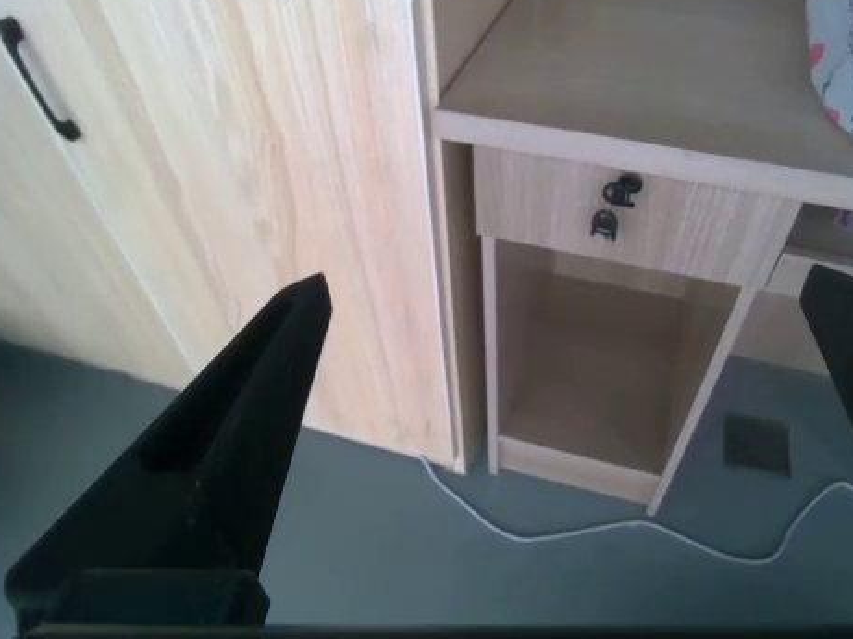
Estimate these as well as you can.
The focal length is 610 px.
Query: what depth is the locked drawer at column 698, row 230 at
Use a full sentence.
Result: The z-distance from the camera to the locked drawer at column 698, row 230 is 53.7 cm.
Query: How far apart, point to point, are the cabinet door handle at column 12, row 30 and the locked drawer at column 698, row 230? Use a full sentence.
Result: The distance from the cabinet door handle at column 12, row 30 to the locked drawer at column 698, row 230 is 63.6 cm.
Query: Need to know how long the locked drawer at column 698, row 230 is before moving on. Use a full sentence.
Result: The object referred to as the locked drawer at column 698, row 230 is roughly 27.4 cm long.
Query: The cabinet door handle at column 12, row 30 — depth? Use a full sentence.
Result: The cabinet door handle at column 12, row 30 is at a depth of 54.4 cm.
